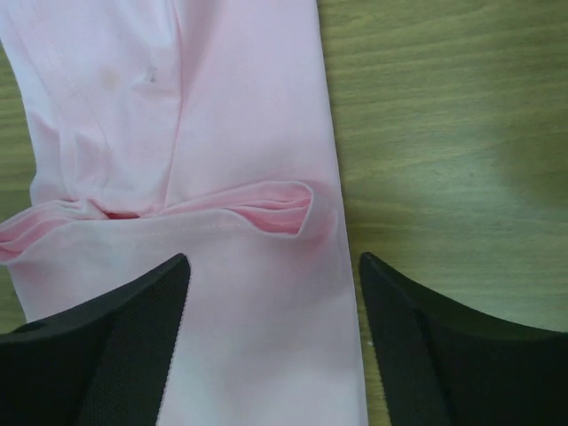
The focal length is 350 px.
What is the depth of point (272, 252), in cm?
21.3
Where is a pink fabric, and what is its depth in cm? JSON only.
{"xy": [178, 114], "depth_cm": 22.0}
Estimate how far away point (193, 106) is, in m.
0.22
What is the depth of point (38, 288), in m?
0.25
